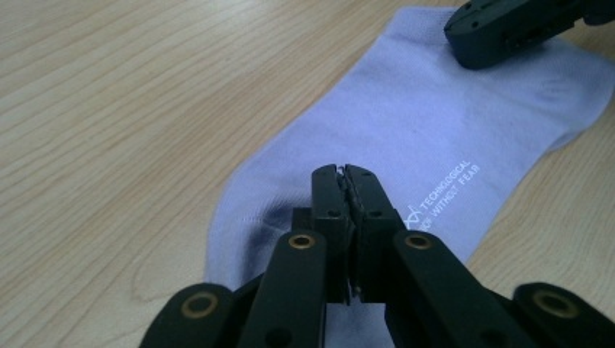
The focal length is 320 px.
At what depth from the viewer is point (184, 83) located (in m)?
0.14

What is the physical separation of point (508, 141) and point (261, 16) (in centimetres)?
13.3

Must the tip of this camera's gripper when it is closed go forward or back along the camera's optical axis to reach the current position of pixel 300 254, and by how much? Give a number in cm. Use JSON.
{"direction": "back", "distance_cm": 4.8}

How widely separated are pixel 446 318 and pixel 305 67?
0.13 meters

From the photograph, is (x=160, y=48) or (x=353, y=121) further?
(x=160, y=48)

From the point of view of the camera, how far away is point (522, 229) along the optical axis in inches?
4.77

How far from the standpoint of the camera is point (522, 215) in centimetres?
12.3

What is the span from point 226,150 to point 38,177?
7.4cm

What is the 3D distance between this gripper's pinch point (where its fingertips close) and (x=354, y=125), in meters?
0.03

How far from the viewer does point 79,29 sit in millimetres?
155

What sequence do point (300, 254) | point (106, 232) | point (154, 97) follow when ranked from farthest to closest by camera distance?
1. point (154, 97)
2. point (106, 232)
3. point (300, 254)

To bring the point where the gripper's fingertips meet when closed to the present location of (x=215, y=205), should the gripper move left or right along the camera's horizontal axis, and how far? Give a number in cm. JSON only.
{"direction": "left", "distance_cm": 4.5}

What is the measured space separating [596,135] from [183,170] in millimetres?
181

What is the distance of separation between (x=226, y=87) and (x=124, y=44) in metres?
0.06

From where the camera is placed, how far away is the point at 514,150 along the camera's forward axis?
0.13 meters

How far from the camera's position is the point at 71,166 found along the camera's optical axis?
12.5 cm

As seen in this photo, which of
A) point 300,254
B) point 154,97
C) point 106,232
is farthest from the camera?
point 154,97

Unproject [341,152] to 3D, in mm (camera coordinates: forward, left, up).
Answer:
(116, -12, 8)

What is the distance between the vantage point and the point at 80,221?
11.6 cm

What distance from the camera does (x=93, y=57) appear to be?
14.9cm

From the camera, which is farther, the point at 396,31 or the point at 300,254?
the point at 396,31

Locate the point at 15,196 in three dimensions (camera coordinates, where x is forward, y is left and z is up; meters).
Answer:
(0.119, 0.112, -0.008)

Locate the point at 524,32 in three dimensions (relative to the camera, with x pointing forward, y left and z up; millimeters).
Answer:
(126, -87, 57)

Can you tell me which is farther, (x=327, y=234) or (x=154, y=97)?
(x=154, y=97)

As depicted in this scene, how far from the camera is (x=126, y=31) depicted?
6.14 inches

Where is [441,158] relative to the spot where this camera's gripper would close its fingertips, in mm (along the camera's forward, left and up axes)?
(17, -46, 14)

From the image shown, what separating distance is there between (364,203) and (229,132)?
0.08 meters
